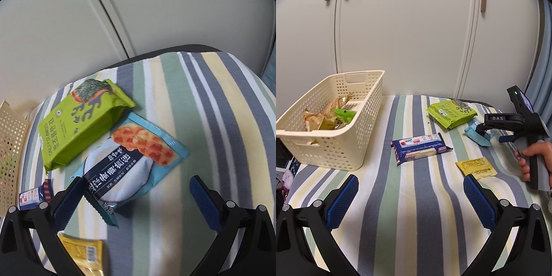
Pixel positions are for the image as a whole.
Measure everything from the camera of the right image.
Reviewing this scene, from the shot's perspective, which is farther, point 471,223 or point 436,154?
point 436,154

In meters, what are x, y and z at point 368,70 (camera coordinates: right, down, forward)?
(-0.146, -0.221, 0.368)

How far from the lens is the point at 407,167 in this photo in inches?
9.37

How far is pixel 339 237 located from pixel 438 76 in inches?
19.49

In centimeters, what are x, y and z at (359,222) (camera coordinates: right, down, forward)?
(-6.3, 9.9, 12.0)

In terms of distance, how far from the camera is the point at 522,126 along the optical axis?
7.14 inches

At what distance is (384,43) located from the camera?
0.317m

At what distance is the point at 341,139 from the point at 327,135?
0.76 inches

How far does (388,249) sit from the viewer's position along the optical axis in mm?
101

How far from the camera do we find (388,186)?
192mm

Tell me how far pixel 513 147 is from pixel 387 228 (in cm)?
39.1

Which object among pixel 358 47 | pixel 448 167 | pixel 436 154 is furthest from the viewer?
pixel 358 47

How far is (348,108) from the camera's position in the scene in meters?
0.364

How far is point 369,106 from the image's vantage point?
9.23 inches

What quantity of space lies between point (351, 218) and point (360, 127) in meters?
0.133

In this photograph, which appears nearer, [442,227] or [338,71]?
[442,227]

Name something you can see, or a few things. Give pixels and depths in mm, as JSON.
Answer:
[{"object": "small yellow packet", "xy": [476, 166], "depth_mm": 238}, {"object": "cream perforated basket", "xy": [360, 135], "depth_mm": 202}, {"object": "dark blue biscuit pack", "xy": [421, 147], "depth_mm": 253}, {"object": "green seaweed bag", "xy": [451, 113], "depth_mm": 332}]

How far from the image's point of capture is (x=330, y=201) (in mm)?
66
